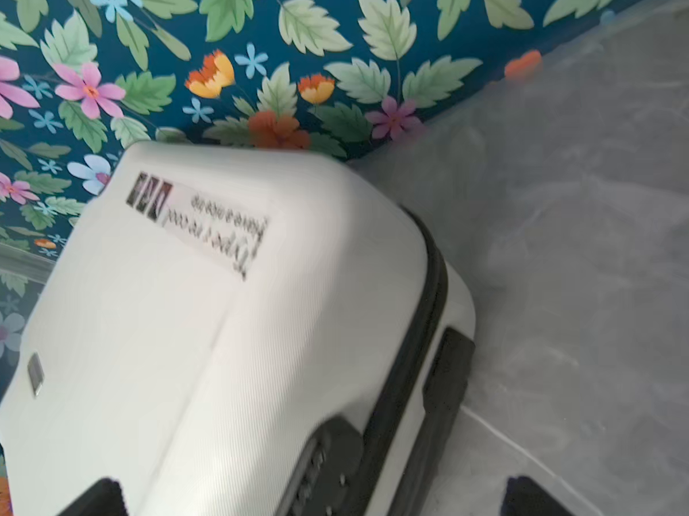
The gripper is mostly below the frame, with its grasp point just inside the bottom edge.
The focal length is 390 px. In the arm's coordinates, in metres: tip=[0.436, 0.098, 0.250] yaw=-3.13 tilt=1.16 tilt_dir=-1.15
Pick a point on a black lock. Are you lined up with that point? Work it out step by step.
Black lock: at (307, 509)
Where the gripper would land if lowered vertically: (554, 505)
Error right in the picture ≈ -0.068 m
Error up in the picture ≈ -0.001 m
Picture right, in the arm's axes = (cos(yaw), sin(yaw)) = (cos(-3.13), sin(-3.13)) = (-1.000, -0.012)
Picture up, in the arm's axes = (-sin(yaw), cos(yaw)) = (0.012, -1.000)
Move = error right × picture right + error up × picture up = -0.068 × (-1.000, -0.012) + (-0.001) × (0.012, -1.000) = (0.068, 0.002) m
New position = tip + move = (0.436, 0.098) + (0.068, 0.002) = (0.504, 0.100) m
Distance to move = √(0.068² + 0.002²) = 0.068 m
Lined up (within 0.02 m)? 0.068 ≥ 0.02, so no
